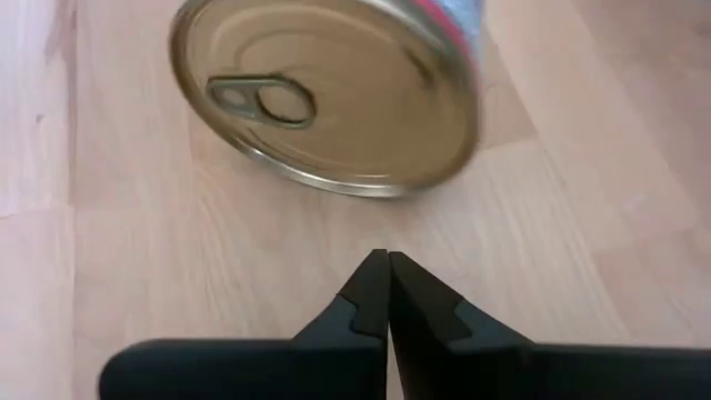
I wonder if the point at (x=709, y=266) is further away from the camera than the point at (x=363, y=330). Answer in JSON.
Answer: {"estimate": true}
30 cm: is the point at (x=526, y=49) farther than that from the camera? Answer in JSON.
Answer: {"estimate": false}
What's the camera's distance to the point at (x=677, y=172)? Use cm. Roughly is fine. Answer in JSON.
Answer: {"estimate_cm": 14}
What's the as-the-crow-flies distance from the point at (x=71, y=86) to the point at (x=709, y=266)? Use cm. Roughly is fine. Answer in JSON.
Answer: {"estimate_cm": 27}
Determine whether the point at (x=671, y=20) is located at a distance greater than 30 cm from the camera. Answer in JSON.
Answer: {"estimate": false}
